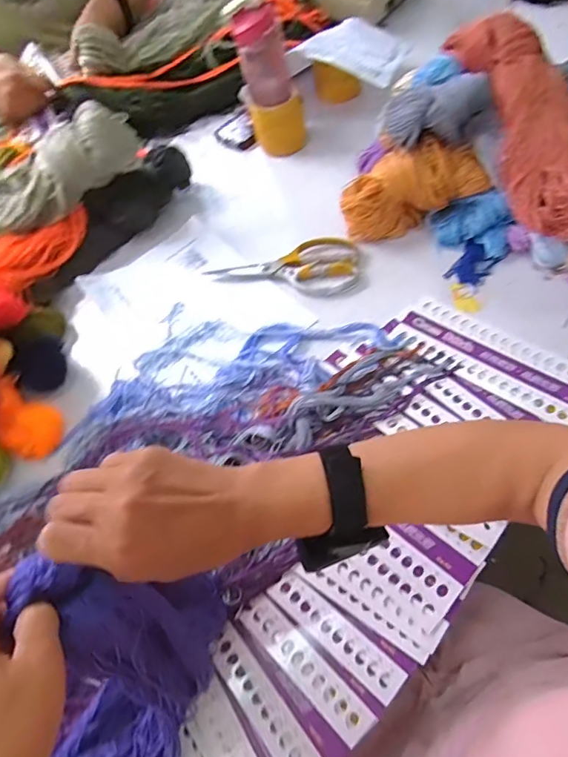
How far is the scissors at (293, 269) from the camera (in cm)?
64.9
